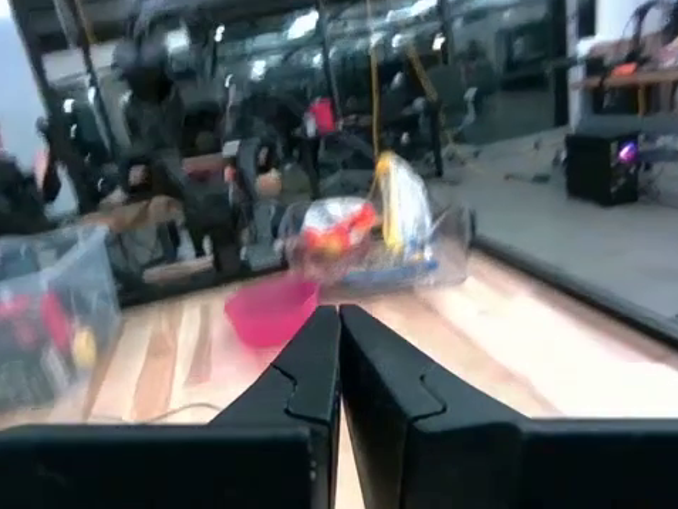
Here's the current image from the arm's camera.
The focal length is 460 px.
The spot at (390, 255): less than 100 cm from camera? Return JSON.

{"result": true}

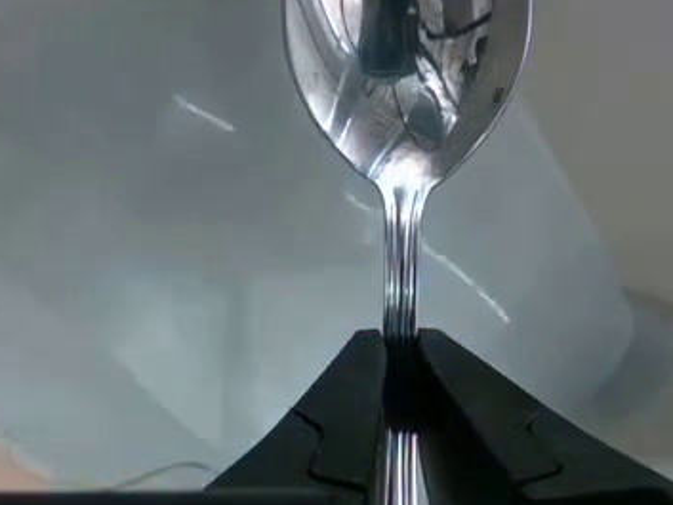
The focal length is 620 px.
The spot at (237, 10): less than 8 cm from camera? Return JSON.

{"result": false}

